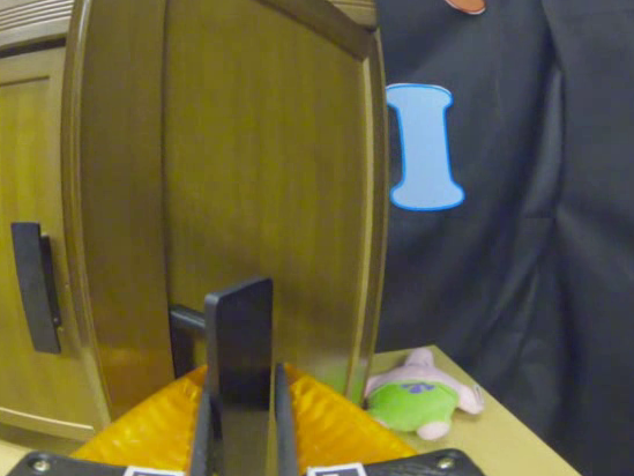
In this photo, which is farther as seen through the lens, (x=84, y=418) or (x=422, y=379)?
(x=422, y=379)

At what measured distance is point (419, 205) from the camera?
77.0 cm

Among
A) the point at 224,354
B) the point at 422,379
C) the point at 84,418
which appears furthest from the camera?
the point at 422,379

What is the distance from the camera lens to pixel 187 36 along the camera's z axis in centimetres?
14.4

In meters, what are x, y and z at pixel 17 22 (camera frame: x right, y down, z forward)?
(-0.274, -0.238, 0.207)

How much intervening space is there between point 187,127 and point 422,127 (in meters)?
0.687

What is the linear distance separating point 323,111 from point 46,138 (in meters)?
0.243

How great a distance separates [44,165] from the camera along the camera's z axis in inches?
10.06

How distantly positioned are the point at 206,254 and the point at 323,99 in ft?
0.535

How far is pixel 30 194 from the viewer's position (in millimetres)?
257

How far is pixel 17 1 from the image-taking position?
0.657ft

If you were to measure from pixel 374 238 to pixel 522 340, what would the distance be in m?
0.896

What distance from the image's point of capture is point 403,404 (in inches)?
19.95

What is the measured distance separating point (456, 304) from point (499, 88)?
0.601 m

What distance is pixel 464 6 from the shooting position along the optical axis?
726mm

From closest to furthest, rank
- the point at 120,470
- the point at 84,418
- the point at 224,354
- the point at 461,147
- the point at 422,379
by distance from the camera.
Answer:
the point at 120,470, the point at 224,354, the point at 84,418, the point at 422,379, the point at 461,147

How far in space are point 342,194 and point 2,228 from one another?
0.317m

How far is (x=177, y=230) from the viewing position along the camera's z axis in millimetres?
156

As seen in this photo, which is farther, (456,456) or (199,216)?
(199,216)

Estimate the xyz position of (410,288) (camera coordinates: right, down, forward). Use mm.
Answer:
(214, 128, 810)

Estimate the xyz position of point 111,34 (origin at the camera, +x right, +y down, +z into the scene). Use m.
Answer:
(-0.074, -0.089, 0.104)

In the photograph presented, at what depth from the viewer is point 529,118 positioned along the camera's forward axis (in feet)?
2.608
